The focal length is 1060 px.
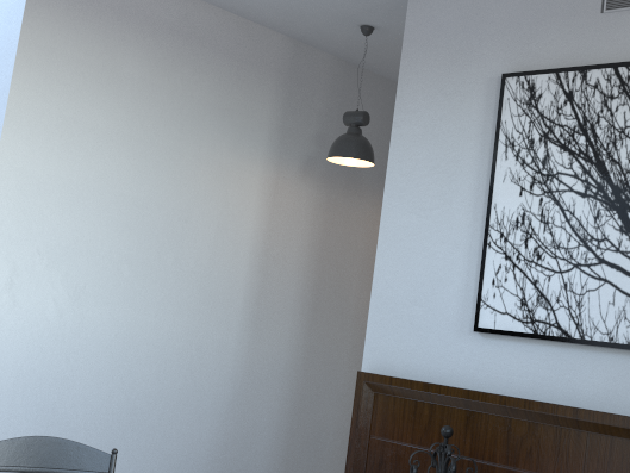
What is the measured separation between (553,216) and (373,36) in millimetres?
2258

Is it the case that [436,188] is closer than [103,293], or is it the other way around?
[436,188]

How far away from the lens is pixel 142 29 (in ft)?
20.1

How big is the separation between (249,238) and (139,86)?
128 cm

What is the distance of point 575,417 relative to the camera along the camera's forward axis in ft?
15.4

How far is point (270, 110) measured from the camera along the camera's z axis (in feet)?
22.6

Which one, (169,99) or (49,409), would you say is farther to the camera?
(169,99)

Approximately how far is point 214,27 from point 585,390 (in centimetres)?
320

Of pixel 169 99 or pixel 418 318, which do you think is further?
pixel 169 99

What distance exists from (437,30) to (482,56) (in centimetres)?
36

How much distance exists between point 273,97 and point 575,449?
10.4 ft

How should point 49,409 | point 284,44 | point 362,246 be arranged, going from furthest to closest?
point 362,246
point 284,44
point 49,409

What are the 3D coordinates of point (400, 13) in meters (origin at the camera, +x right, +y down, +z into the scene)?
(0.51, -1.32, 6.23)

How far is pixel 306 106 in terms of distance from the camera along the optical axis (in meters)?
7.14

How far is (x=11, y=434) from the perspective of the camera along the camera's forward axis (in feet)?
18.3

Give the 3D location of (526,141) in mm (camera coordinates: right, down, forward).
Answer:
(1010, -459, 5127)

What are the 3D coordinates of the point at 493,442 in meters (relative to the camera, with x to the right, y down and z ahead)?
(0.81, 0.94, 4.99)

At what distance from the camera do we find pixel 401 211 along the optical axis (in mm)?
5625

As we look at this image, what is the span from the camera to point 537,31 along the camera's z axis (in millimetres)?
5227

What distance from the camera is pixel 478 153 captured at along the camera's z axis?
5.35 m

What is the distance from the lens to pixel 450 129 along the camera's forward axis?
18.0ft

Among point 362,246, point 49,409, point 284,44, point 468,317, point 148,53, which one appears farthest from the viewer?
point 362,246

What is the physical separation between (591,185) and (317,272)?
2.74 meters
